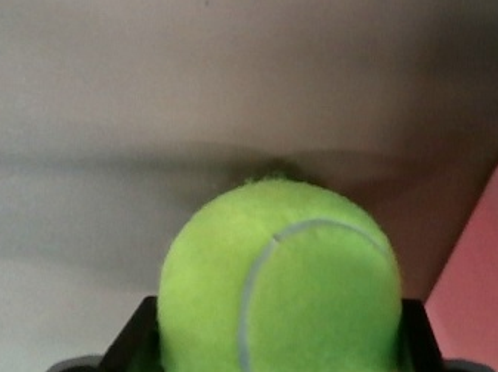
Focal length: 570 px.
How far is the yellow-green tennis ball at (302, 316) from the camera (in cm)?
13.8
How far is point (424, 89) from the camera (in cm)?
15.3
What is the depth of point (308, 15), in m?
0.132
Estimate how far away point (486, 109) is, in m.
0.162
